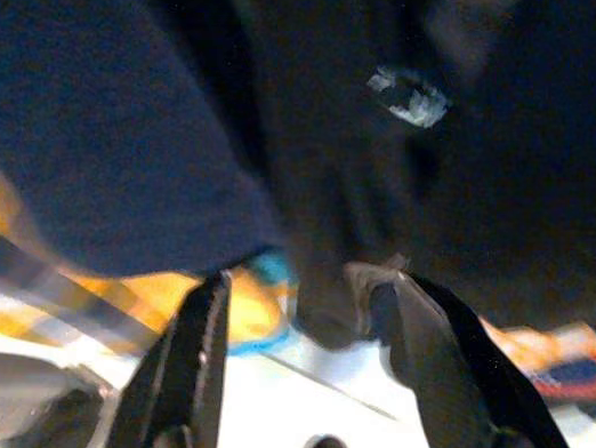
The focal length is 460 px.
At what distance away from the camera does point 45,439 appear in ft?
1.143

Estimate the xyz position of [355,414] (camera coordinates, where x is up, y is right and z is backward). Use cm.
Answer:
(-27.2, 8.2, -66.1)

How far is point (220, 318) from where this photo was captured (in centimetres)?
9.2

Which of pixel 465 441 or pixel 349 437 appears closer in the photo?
pixel 465 441

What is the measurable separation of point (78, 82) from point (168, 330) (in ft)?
0.220

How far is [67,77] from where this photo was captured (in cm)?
10.9

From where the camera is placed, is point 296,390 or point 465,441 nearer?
point 465,441

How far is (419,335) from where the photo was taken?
0.100 metres

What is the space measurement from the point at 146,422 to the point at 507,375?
58 millimetres

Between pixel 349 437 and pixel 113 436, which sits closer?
pixel 113 436

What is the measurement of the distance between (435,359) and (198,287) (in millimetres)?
50

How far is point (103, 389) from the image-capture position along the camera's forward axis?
1.227 ft

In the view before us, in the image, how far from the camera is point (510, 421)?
0.229 feet

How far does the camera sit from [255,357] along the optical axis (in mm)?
717

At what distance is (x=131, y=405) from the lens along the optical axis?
71 mm

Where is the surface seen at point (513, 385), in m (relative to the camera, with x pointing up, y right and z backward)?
(-0.026, 0.035, -0.076)

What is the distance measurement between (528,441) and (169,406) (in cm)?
5.3

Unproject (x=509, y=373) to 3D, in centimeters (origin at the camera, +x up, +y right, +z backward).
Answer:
(-2.5, 3.5, -7.8)

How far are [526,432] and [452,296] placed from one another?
0.104ft

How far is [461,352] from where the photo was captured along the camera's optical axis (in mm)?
81

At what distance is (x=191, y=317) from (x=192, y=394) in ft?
0.058
